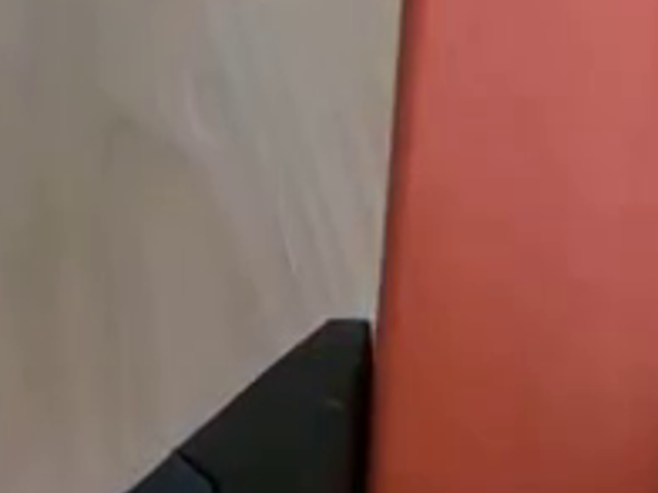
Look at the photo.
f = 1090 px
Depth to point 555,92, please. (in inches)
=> 3.6 inches.
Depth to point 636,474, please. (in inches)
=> 3.4 inches.
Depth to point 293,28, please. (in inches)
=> 9.1 inches.
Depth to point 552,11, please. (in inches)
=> 3.6 inches.
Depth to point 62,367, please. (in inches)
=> 7.5 inches.
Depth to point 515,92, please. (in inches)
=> 3.6 inches.
